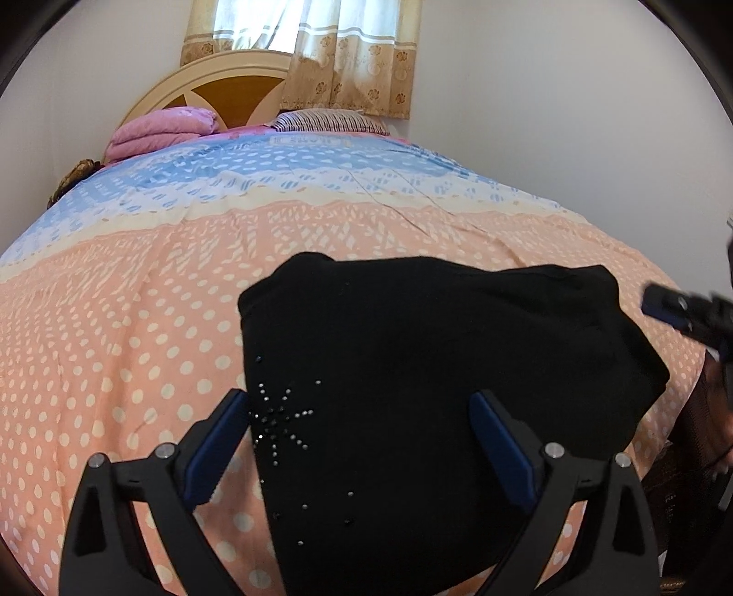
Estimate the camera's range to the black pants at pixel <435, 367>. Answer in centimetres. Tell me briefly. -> Close to 13.3 cm.
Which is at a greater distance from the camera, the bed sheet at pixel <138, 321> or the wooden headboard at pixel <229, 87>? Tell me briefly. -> Farther: the wooden headboard
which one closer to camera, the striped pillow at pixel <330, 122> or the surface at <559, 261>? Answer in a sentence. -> That's the surface at <559, 261>.
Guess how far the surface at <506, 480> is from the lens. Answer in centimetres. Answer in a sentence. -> The camera is 6.7 cm from the surface at <506, 480>.
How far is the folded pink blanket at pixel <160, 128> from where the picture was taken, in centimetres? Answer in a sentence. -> That's 85.8 cm.
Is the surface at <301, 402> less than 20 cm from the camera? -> Yes
